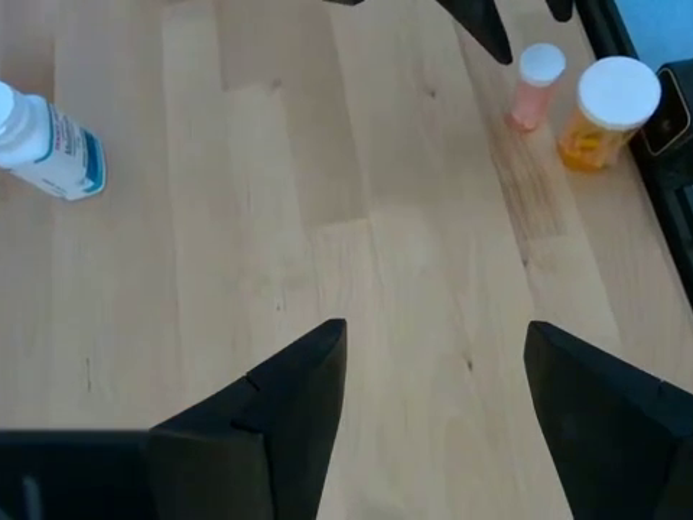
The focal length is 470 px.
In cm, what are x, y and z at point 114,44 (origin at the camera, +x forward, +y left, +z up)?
(41.5, 19.4, 18.2)

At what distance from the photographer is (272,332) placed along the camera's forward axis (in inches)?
12.60

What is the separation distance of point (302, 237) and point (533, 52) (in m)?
0.191

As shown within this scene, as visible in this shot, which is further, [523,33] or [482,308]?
[523,33]

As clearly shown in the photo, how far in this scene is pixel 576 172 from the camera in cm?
31.1

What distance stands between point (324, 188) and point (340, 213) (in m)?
0.023

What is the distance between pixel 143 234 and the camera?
1.177 ft

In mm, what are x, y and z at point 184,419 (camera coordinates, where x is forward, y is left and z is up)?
(65, 22, -22)

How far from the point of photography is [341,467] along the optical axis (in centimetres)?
28.8

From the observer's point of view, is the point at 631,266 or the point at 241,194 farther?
the point at 241,194

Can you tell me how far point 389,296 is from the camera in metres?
0.312

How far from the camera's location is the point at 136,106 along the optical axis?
1.289ft

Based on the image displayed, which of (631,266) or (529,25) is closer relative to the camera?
(631,266)

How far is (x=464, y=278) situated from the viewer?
1.002 ft

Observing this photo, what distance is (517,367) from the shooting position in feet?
0.930

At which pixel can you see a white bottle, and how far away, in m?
(29, 137), 0.315 m

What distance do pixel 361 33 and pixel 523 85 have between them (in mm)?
154

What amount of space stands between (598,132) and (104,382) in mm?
356
